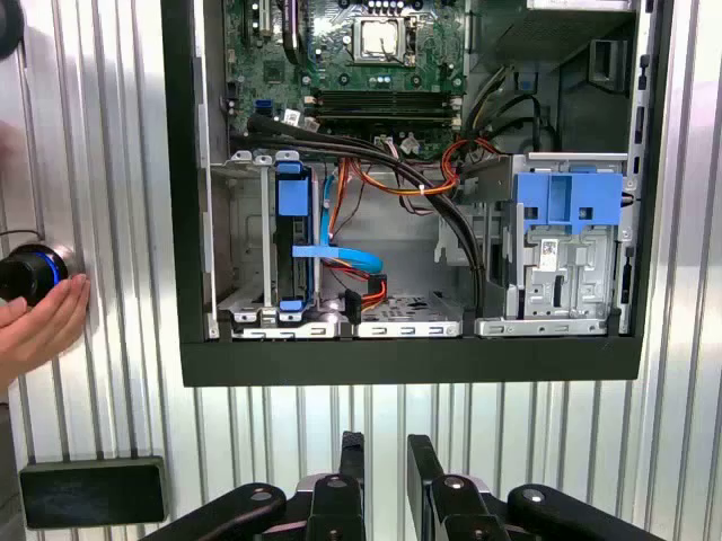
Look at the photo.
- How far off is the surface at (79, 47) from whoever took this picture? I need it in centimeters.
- Around 33.6 cm
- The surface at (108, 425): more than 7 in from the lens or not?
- Yes
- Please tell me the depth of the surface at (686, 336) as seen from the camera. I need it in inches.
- Around 14.4 in
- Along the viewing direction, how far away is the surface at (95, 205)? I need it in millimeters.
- Around 346 mm
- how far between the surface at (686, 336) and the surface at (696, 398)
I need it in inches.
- Around 2.4 in
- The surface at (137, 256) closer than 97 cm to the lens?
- Yes
